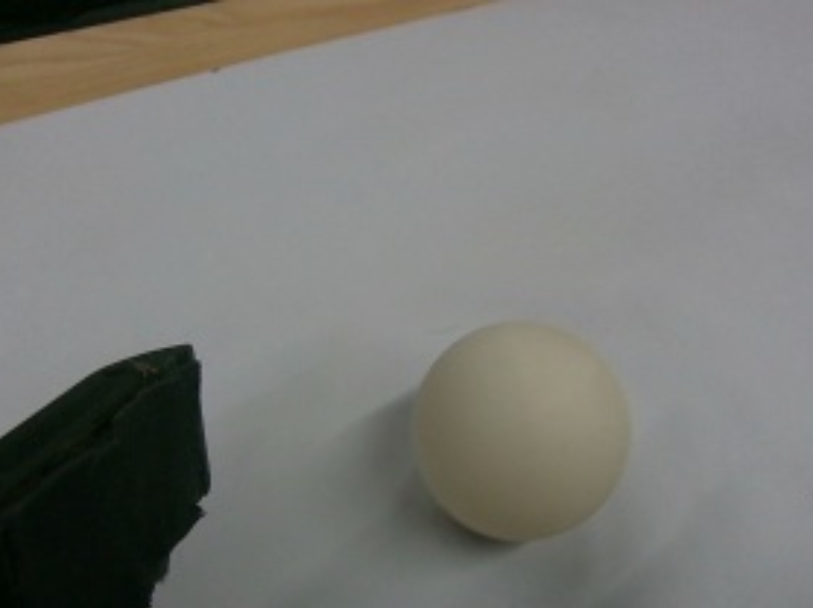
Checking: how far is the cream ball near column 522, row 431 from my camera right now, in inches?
4.0 inches
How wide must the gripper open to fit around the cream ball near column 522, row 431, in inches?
1.5 inches
